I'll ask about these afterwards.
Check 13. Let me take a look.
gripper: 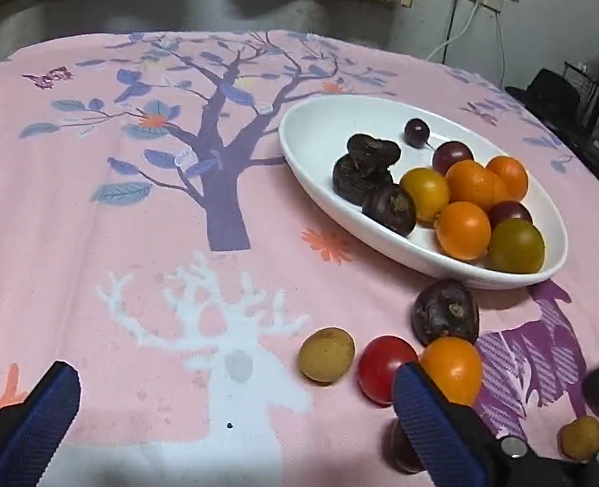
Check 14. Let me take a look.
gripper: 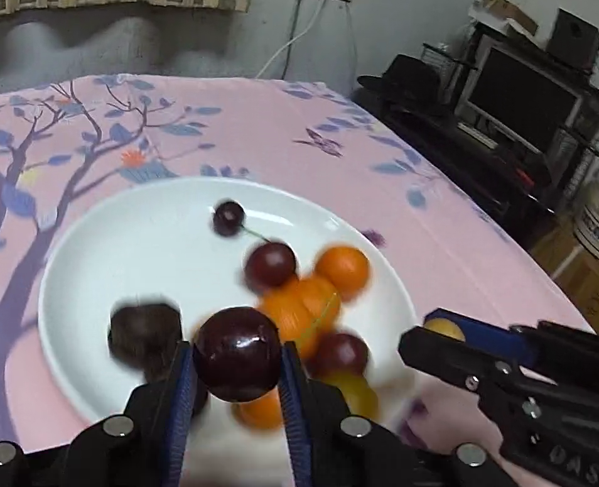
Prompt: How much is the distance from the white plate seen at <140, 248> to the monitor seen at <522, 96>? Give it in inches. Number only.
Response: 57.8

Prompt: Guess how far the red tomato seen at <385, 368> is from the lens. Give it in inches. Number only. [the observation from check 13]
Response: 6.4

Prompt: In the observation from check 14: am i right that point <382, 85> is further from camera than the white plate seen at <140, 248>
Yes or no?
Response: Yes.

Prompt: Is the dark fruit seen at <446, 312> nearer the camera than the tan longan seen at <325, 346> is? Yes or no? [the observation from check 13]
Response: No.

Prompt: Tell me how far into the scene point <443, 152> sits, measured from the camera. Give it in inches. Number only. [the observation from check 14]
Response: 43.7

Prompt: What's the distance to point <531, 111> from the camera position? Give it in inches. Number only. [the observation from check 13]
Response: 43.9

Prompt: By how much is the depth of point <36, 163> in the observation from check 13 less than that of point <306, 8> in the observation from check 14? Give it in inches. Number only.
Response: 31.4

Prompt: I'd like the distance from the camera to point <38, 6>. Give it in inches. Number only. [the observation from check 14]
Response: 23.9

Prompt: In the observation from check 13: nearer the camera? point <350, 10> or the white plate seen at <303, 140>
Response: white plate seen at <303, 140>

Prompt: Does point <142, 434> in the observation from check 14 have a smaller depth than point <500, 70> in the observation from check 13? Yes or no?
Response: Yes.

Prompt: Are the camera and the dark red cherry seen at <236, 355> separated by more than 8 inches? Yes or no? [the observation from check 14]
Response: No.

